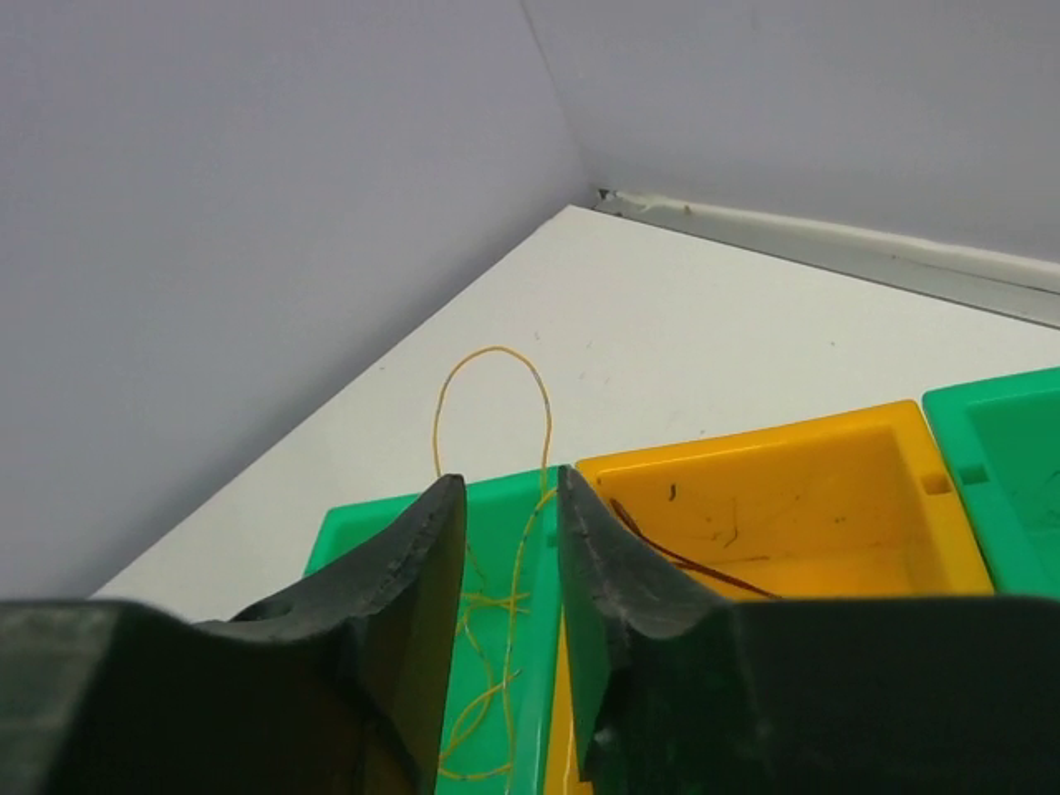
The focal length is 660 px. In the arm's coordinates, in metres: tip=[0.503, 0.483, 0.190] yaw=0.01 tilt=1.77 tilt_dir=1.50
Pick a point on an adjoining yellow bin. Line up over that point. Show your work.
Adjoining yellow bin: pixel (833, 505)
Spot straight below the gripper: (680, 759)
Error right in the image ~ 0.080 m
Error up in the image ~ 0.056 m
Image right, in the arm's axes = (cos(yaw), sin(yaw)) = (cos(0.01), sin(0.01)) = (1.000, 0.010)
Image up, in the arm's axes = (-sin(yaw), cos(yaw)) = (-0.010, 1.000)
Move = error right * image right + error up * image up = 0.080 * (1.000, 0.010) + 0.056 * (-0.010, 1.000) = (0.079, 0.057) m
New position = tip + move = (0.503, 0.483) + (0.079, 0.057) = (0.582, 0.540) m
Length of the move = sqrt(0.079**2 + 0.057**2) = 0.097 m
Already lined up (within 0.02 m)? 0.097 >= 0.02, so no
